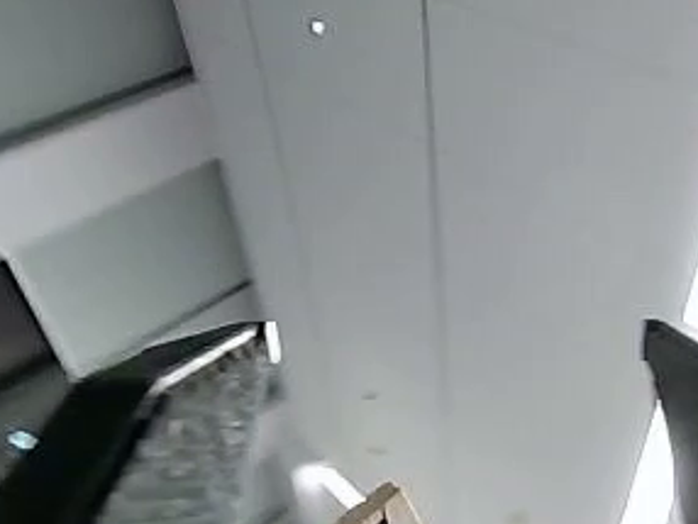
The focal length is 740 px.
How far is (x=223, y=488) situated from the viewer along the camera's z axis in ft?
0.286

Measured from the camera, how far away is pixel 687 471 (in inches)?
3.31

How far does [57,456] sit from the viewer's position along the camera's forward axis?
0.227 ft

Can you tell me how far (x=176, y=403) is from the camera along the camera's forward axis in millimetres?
77

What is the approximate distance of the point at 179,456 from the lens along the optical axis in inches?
3.00
